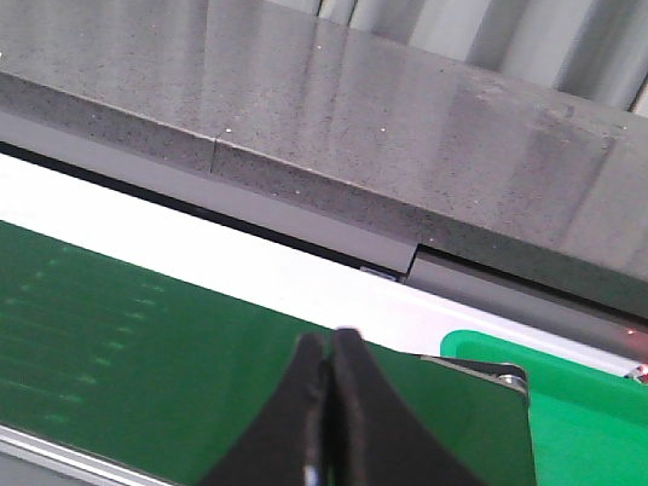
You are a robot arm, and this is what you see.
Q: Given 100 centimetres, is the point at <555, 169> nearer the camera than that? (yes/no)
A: yes
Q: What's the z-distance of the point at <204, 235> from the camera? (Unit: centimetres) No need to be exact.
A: approx. 61 centimetres
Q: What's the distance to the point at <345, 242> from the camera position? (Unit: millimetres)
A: approx. 602 millimetres
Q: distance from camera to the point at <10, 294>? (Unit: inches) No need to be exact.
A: approx. 15 inches
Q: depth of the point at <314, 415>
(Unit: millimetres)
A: approx. 84 millimetres
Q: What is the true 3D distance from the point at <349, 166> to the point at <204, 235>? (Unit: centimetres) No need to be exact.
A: approx. 16 centimetres
